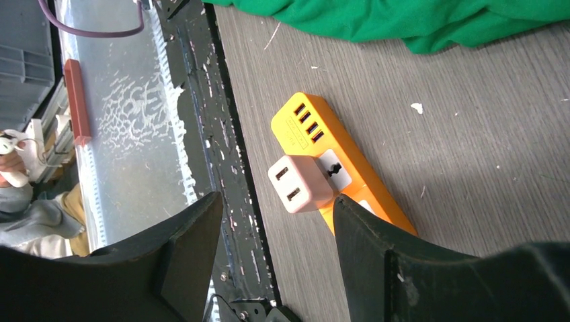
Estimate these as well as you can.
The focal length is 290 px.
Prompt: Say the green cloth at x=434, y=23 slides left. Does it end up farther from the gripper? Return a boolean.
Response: False

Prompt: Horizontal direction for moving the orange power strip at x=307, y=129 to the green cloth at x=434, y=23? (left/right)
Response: right

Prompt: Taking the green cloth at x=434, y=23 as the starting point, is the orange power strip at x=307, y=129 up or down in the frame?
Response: down

